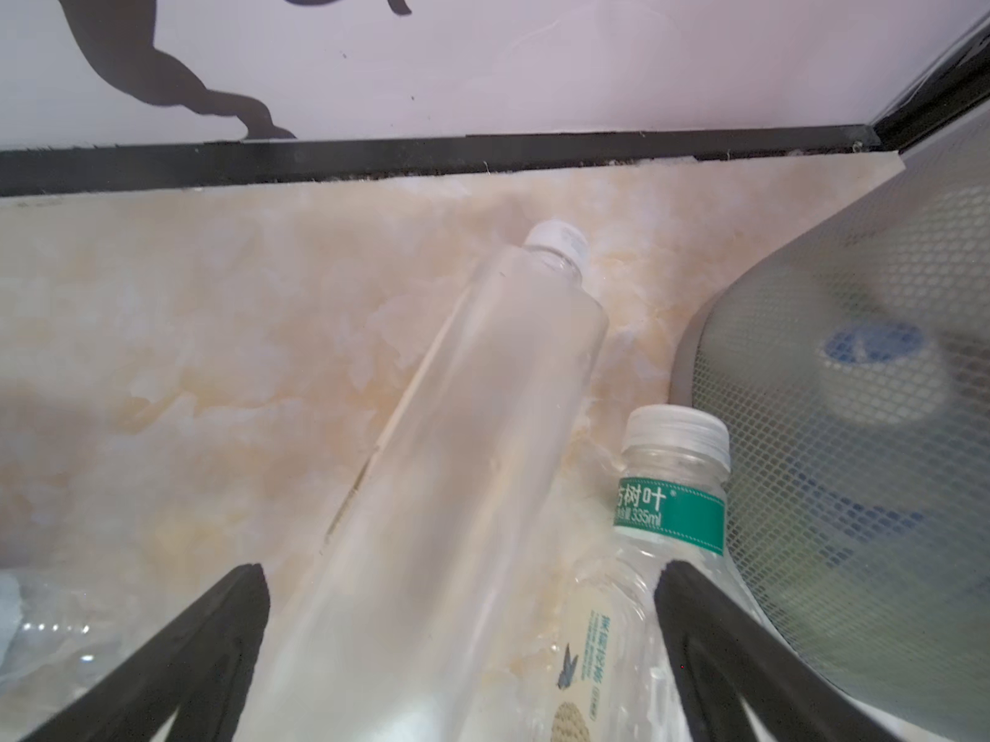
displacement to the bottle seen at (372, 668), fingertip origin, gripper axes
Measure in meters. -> 0.03 left / 0.08 down / 0.03 forward
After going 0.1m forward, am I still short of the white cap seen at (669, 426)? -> No
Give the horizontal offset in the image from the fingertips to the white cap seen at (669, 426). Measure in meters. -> 0.09 right
